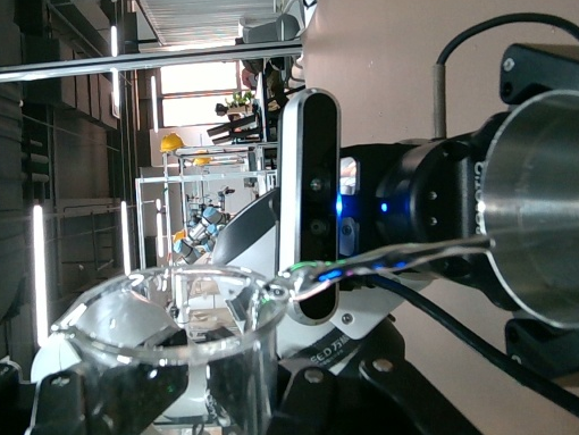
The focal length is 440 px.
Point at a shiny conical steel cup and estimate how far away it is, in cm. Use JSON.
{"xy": [535, 193], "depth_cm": 15.6}
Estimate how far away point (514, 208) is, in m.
0.162
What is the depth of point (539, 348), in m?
0.153
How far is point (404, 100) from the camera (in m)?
0.623
